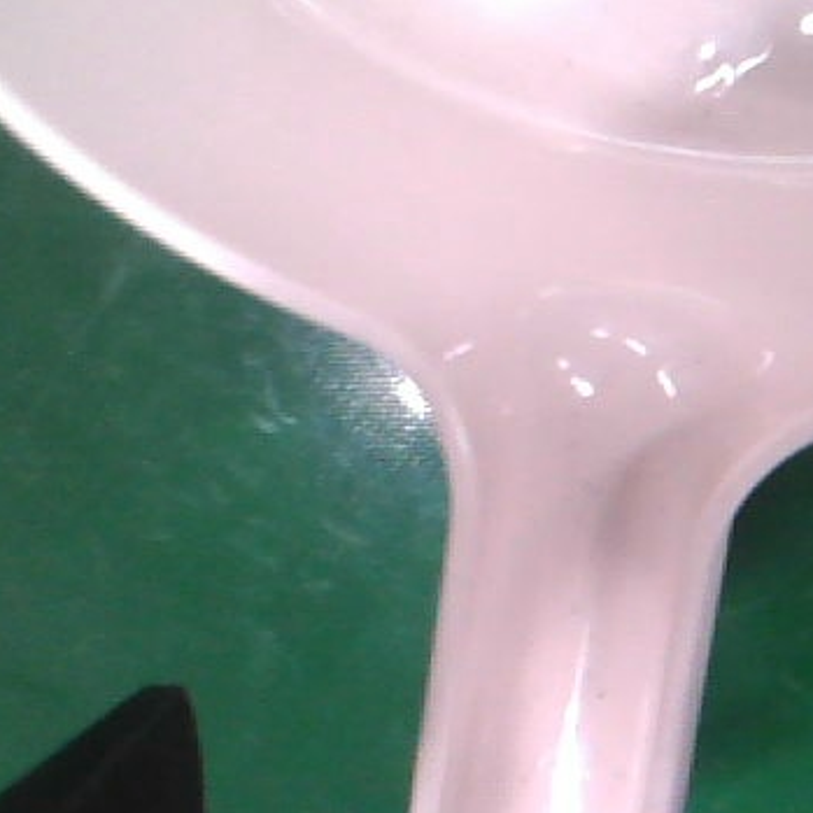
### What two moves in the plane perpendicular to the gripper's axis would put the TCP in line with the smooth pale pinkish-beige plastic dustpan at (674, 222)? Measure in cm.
1.5 to the right, then 4.8 up

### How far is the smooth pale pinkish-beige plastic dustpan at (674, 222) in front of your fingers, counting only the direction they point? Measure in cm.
4.4

